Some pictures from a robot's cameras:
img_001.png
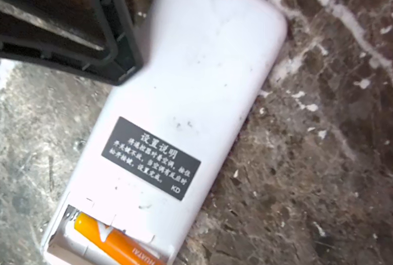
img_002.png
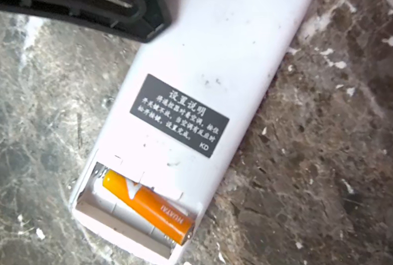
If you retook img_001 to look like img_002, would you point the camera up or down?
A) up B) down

B

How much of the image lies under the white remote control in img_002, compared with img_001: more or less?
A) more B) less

A

